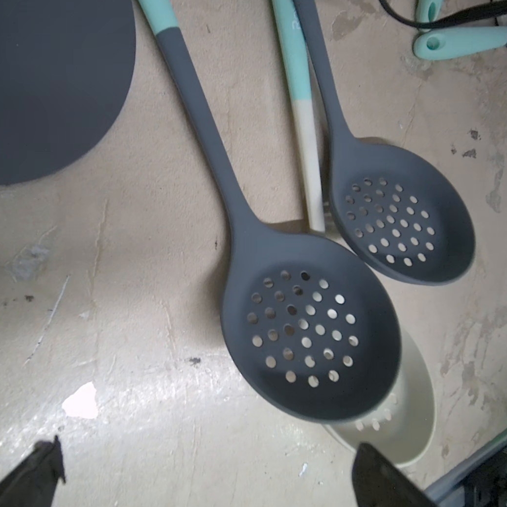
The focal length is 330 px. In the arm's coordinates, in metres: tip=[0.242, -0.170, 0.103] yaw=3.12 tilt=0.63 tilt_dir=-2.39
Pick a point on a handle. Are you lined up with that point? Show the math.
Handle: at (162, 11)
Spot straight below the gripper: (130, 367)
Offset right in the picture ≈ 0.013 m
Offset up in the picture ≈ 0.163 m
Picture right, in the arm's axes = (cos(yaw), sin(yaw)) = (cos(3.12), sin(3.12)) = (-1.000, 0.022)
Picture up, in the arm's axes = (-sin(yaw), cos(yaw)) = (-0.022, -1.000)
Move = offset right · picture right + offset up · picture up = 0.013 · (-1.000, 0.022) + 0.163 · (-0.022, -1.000) = (-0.017, -0.163) m
Target = tip + move = (0.242, -0.170) + (-0.017, -0.163) = (0.225, -0.333) m
Distance to move = √((-0.017)² + (-0.163)²) = 0.164 m
Lined up (within 0.02 m)? 0.164 ≥ 0.02, so no
